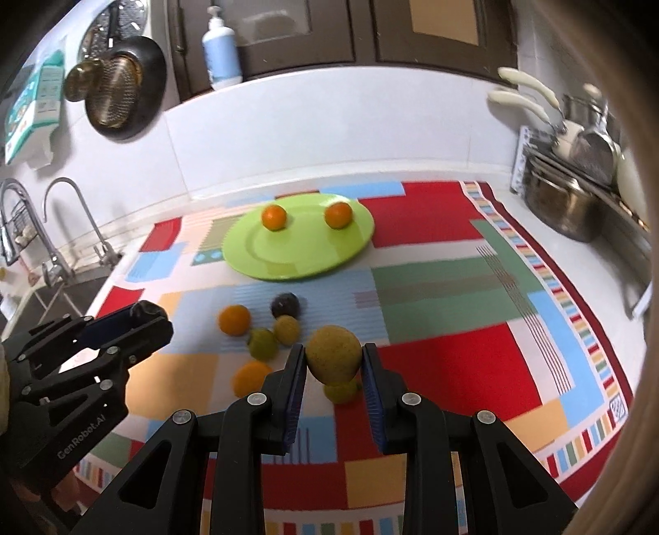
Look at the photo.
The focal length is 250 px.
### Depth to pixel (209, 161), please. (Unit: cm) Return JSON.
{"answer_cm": 40.6}

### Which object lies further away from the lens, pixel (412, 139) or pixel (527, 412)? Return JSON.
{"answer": "pixel (412, 139)"}

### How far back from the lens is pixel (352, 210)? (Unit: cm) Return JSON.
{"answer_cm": 37.8}

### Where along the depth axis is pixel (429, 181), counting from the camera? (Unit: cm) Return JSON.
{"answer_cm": 44.8}

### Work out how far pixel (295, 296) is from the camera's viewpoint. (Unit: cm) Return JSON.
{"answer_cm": 25.6}

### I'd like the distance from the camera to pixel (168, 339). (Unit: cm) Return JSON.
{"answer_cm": 13.5}

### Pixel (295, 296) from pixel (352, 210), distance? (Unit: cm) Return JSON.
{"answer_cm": 18.7}

